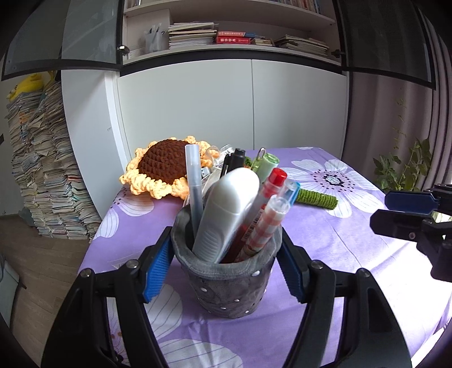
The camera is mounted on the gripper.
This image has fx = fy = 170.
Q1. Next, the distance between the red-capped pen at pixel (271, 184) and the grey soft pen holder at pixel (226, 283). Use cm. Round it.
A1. roughly 5 cm

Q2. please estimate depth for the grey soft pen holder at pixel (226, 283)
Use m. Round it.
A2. roughly 0.08 m

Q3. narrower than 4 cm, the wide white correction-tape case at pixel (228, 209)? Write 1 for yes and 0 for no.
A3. 1

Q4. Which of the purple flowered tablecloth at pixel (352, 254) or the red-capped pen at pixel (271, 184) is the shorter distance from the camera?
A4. the red-capped pen

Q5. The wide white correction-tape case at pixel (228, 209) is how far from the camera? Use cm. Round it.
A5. roughly 7 cm

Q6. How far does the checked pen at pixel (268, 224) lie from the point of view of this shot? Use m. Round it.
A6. roughly 0.07 m

